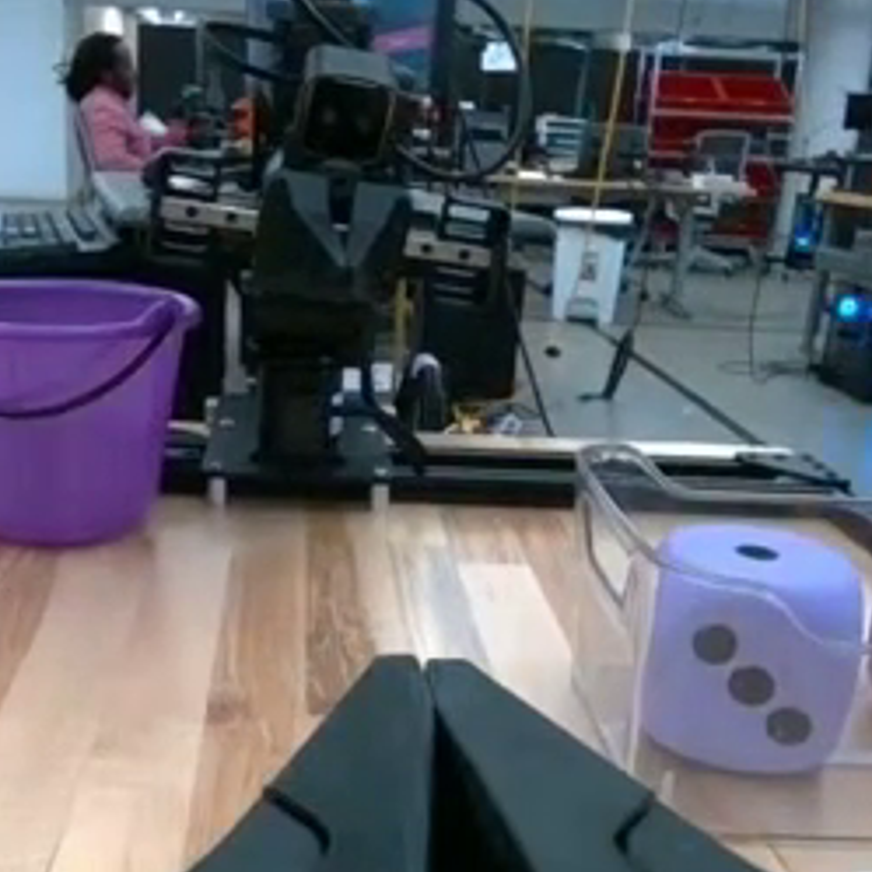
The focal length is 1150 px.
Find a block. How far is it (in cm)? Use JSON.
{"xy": [751, 660], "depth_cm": 43.8}
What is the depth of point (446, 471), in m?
0.804
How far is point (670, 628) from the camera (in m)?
0.443
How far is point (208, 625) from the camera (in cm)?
57.7
